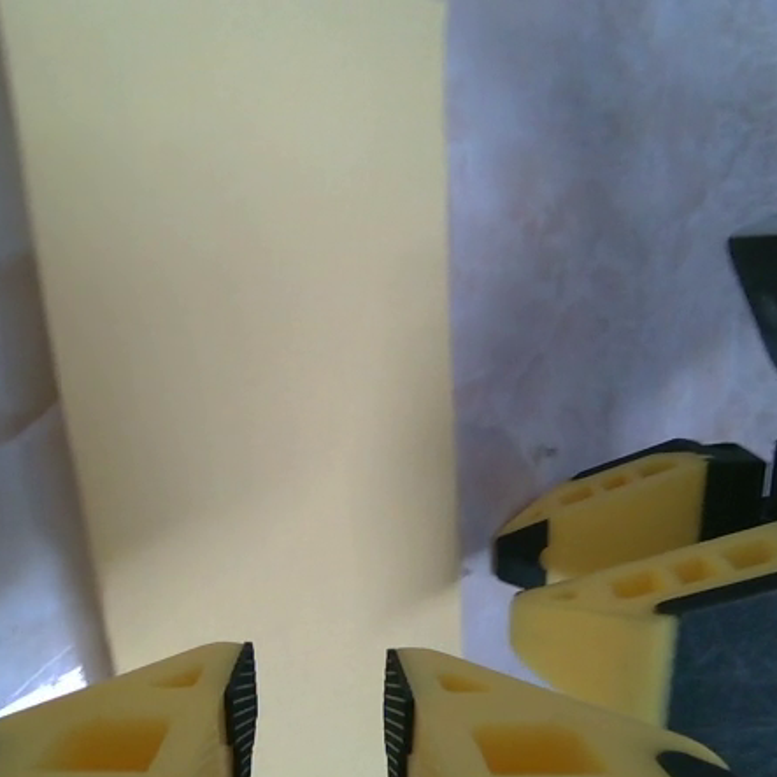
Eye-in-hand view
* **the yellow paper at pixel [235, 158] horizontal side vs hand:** left
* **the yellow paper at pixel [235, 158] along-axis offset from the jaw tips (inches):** 3
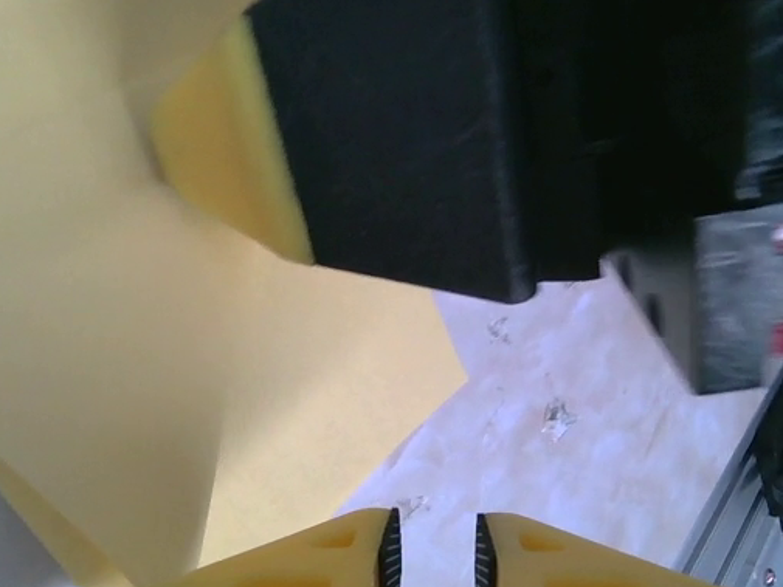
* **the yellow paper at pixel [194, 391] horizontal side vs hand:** left
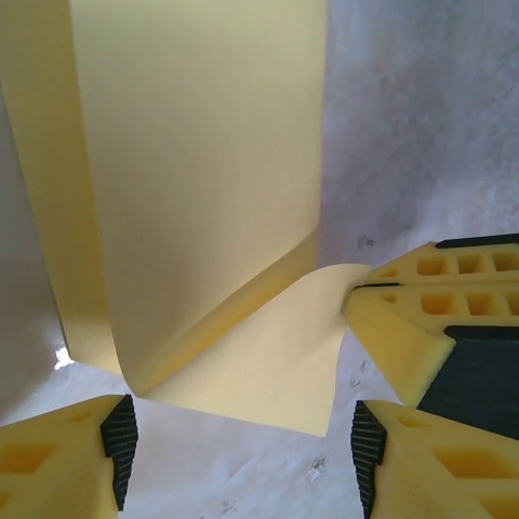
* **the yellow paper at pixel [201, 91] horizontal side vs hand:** left
